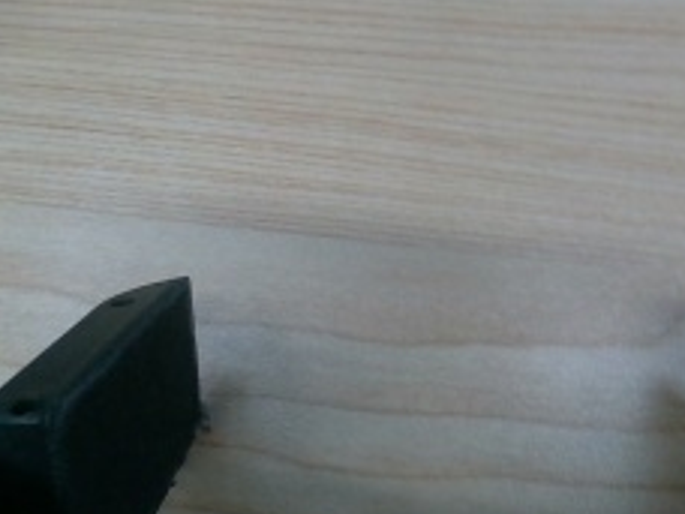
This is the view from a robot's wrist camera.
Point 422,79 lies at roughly 0.136 m from the camera.
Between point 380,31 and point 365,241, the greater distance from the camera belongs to point 380,31.
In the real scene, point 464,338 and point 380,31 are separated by 0.074 m, point to point.
